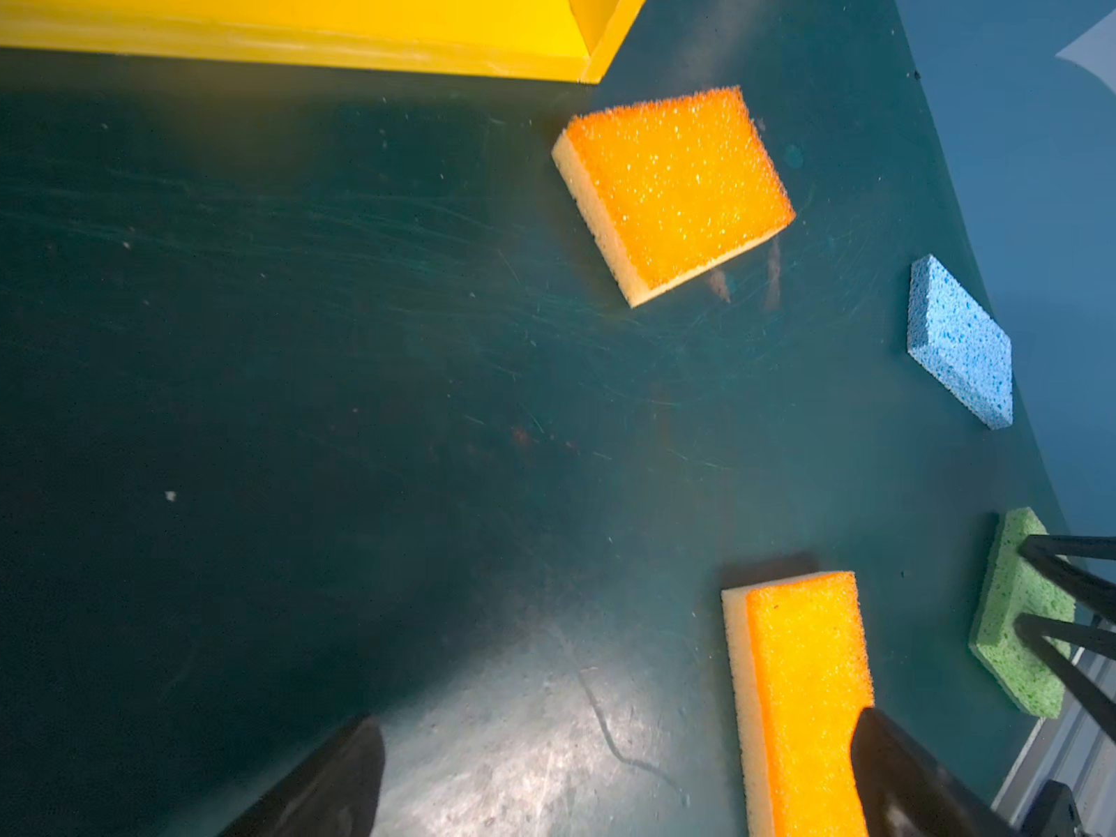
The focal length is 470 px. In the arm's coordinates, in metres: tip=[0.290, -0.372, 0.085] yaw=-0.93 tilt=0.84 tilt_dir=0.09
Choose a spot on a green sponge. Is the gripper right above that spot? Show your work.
Green sponge: at (1018, 591)
Going straight down, the gripper lands at: (500, 664)
Offset right in the picture ≈ 0.339 m
Offset up in the picture ≈ 0.013 m
Picture right, in the arm's axes = (cos(yaw), sin(yaw)) = (cos(-0.93), sin(-0.93)) = (0.598, -0.802)
Picture up, in the arm's axes = (-sin(yaw), cos(yaw)) = (0.802, 0.598)
Move = offset right * picture right + offset up * picture up = 0.339 * (0.598, -0.802) + 0.013 * (0.802, 0.598) = (0.213, -0.264) m
Target = tip + move = (0.290, -0.372) + (0.213, -0.264) = (0.503, -0.636) m
Distance to move = sqrt(0.213^2 + (-0.264)^2) = 0.339 m
Lined up (within 0.02 m)? 0.339 >= 0.02, so no
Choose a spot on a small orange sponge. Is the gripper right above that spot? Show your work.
Small orange sponge: at (665, 167)
Going straight down, the gripper lands at: (500, 664)
Offset right in the picture ≈ 0.056 m
Offset up in the picture ≈ 0.187 m
Picture right, in the arm's axes = (cos(yaw), sin(yaw)) = (cos(-0.93), sin(-0.93)) = (0.598, -0.802)
Picture up, in the arm's axes = (-sin(yaw), cos(yaw)) = (0.802, 0.598)
Move = offset right * picture right + offset up * picture up = 0.056 * (0.598, -0.802) + 0.187 * (0.802, 0.598) = (0.183, 0.067) m
Target = tip + move = (0.290, -0.372) + (0.183, 0.067) = (0.473, -0.305) m
Distance to move = sqrt(0.183^2 + 0.067^2) = 0.195 m
Lined up (within 0.02 m)? 0.195 >= 0.02, so no
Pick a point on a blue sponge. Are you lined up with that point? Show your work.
Blue sponge: at (958, 341)
Going straight down, the gripper lands at: (500, 664)
Offset right in the picture ≈ 0.315 m
Offset up in the picture ≈ 0.173 m
Picture right, in the arm's axes = (cos(yaw), sin(yaw)) = (cos(-0.93), sin(-0.93)) = (0.598, -0.802)
Picture up, in the arm's axes = (-sin(yaw), cos(yaw)) = (0.802, 0.598)
Move = offset right * picture right + offset up * picture up = 0.315 * (0.598, -0.802) + 0.173 * (0.802, 0.598) = (0.327, -0.149) m
Target = tip + move = (0.290, -0.372) + (0.327, -0.149) = (0.617, -0.521) m
Distance to move = sqrt(0.327^2 + (-0.149)^2) = 0.359 m
Lined up (within 0.02 m)? 0.359 >= 0.02, so no
